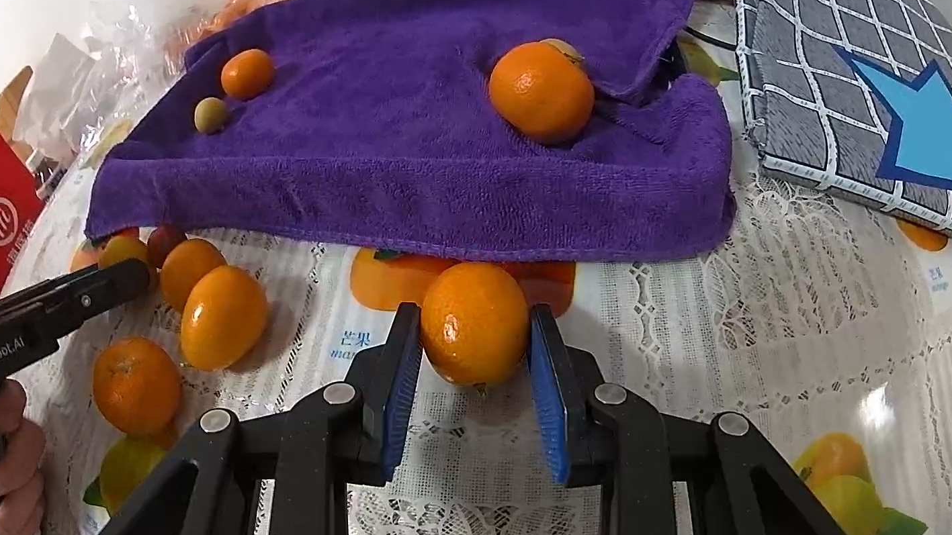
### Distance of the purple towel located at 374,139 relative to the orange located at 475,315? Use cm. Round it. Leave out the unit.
12

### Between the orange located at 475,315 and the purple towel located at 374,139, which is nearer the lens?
orange

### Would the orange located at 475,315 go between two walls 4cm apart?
yes

